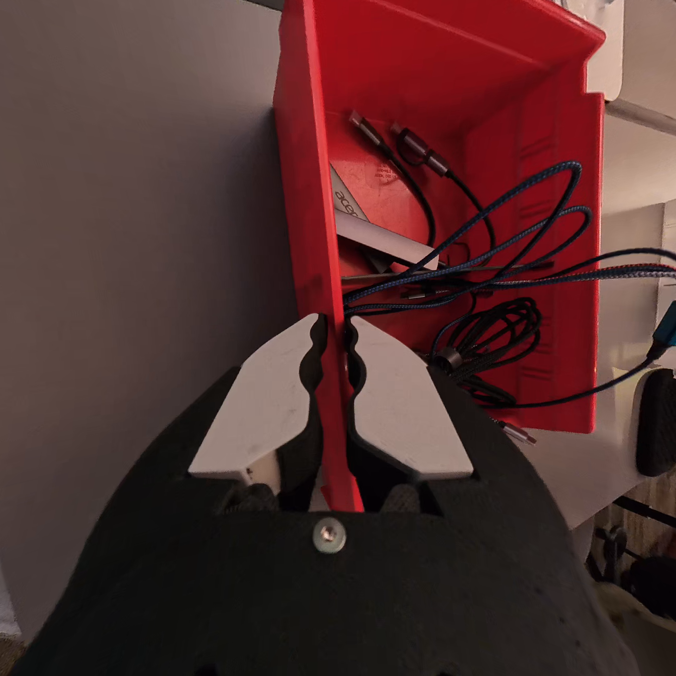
depth at the surface at (517,477): 0.063 m
camera-to-surface at (128,397) distance: 0.182 m
farther-by the surface at (578,173) vs the surface at (180,480): 0.095 m
estimated depth of the surface at (166,47): 0.175 m
viewer distance to the surface at (482,197): 0.260 m
